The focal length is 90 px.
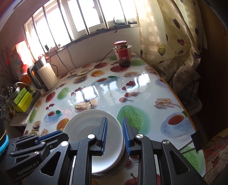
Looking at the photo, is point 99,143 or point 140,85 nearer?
point 99,143

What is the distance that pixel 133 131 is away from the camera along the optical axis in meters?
0.087

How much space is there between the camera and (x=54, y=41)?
0.472 m

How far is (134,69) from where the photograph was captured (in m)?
0.407

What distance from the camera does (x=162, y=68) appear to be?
44.8 centimetres

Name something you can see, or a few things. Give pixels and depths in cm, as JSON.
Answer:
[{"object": "white bowl", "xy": [85, 128], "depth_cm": 15.0}]

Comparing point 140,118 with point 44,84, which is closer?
point 140,118

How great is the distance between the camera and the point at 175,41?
0.360 meters

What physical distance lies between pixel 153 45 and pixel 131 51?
8.70 inches

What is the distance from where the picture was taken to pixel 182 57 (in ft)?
1.201

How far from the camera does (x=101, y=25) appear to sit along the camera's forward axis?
49.4 centimetres

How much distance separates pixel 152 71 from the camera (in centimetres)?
35.4

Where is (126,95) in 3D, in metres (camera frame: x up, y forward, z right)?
(0.003, 0.290, 0.043)

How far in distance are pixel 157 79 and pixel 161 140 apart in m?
0.228

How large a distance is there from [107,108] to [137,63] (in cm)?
31.6

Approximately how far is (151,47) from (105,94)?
0.401m

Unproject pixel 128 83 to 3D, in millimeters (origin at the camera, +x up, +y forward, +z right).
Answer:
(51, 335, 55)

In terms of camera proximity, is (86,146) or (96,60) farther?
(96,60)
